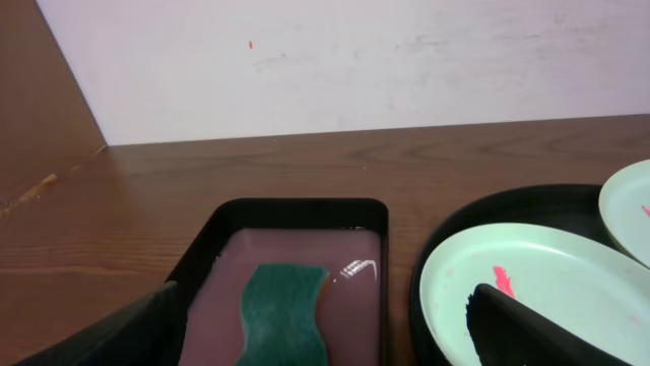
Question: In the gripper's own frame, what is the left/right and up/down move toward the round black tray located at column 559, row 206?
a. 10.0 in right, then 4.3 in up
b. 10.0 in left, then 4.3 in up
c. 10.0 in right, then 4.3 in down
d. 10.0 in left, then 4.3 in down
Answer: c

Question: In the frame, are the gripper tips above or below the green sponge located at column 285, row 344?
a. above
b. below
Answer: a

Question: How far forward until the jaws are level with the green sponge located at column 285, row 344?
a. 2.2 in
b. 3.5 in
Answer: b

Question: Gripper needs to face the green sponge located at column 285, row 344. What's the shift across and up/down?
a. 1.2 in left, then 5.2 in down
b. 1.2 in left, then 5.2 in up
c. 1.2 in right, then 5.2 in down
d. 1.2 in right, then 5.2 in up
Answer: a

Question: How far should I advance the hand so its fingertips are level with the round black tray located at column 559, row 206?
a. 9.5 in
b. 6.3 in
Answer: a

